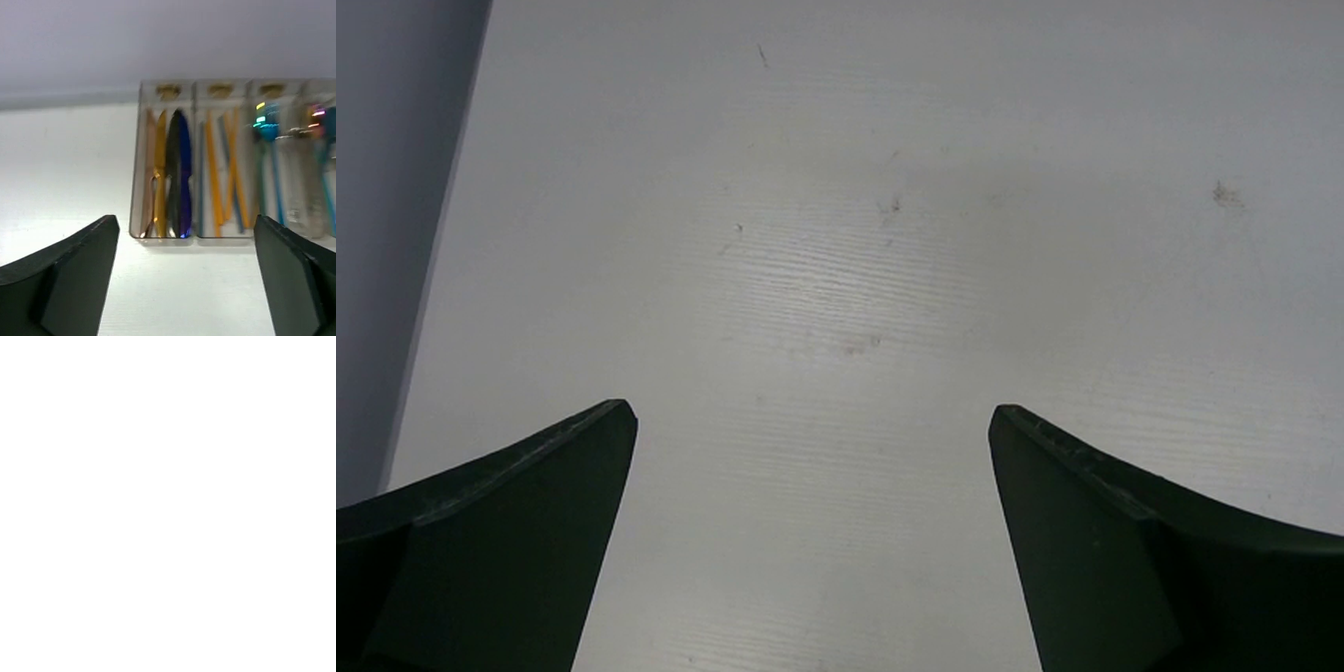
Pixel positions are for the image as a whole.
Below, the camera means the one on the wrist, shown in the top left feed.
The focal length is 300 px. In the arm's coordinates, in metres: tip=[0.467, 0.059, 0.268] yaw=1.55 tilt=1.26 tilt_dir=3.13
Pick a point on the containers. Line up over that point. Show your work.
Containers: at (135, 224)
Spot straight below the gripper: (193, 276)
Error right in the image ≈ -0.079 m
Error up in the image ≈ 0.070 m
Image right, in the arm's axes = (cos(yaw), sin(yaw)) = (cos(1.55), sin(1.55)) = (0.021, 1.000)
Image up, in the arm's axes = (-sin(yaw), cos(yaw)) = (-1.000, 0.021)
Move = error right · image right + error up · image up = -0.079 · (0.021, 1.000) + 0.070 · (-1.000, 0.021) = (-0.072, -0.078) m
Target = tip + move = (0.467, 0.059) + (-0.072, -0.078) = (0.395, -0.019) m
Distance to move = √((-0.072)² + (-0.078)²) = 0.106 m
Lined up before the move (within 0.02 m)? 0.106 ≥ 0.02, so no
